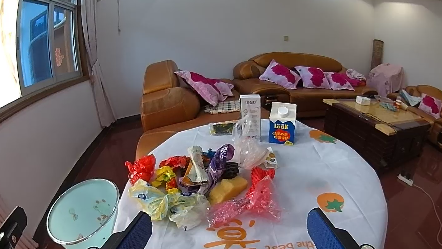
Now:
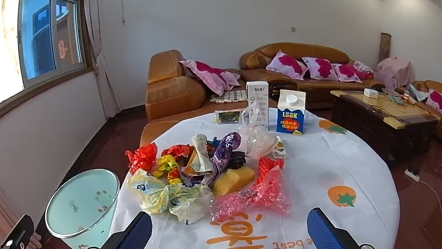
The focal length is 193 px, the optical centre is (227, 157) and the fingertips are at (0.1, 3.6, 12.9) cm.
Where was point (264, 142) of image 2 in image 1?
[255, 154]
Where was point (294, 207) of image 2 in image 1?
[284, 213]
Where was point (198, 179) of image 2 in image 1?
[195, 188]
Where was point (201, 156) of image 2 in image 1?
[197, 167]
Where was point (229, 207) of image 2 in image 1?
[224, 214]
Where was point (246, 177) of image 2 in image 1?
[240, 186]
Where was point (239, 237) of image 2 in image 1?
[233, 241]
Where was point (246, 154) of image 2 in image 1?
[239, 165]
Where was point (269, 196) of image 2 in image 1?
[261, 203]
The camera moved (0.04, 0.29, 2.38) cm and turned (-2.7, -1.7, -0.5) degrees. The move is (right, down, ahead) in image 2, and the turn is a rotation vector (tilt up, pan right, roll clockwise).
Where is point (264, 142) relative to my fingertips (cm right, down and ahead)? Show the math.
Same point in image 1: (255, 154)
Lens distortion: small
Corrected for the turn = (255, 154) rotated by (2.7, 1.7, 0.5) degrees = (261, 145)
Disparity in x = 261 - 264 = -3 px, too small to triangulate
Depth ~ 32.0 cm
Right of the camera = (x - centre x) * depth / focal length = (264 - 227) * 32.0 / 193 = 6.1 cm
Down from the camera = (y - centre y) * depth / focal length = (142 - 157) * 32.0 / 193 = -2.5 cm
From the fingertips = (right, down, depth) - fingertips = (6.1, -2.5, 32.0) - (0.1, 3.6, 12.9) = (6.0, -6.1, 19.1) cm
Would closing now pinch that exact spot? no
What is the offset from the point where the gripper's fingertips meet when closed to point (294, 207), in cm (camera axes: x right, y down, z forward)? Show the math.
Same point in image 1: (284, 213)
Lens distortion: small
Corrected for the turn = (284, 213) rotated by (2.7, 1.7, 0.5) degrees = (289, 204)
Disparity in x = 289 - 294 = -5 px, too small to triangulate
Depth ~ 28.5 cm
Right of the camera ~ 10.6 cm
Down from the camera ~ 7.9 cm
From the fingertips = (right, down, depth) - fingertips = (10.6, 7.9, 28.5) - (0.1, 3.6, 12.9) = (10.5, 4.3, 15.6) cm
Would closing now pinch that exact spot? no
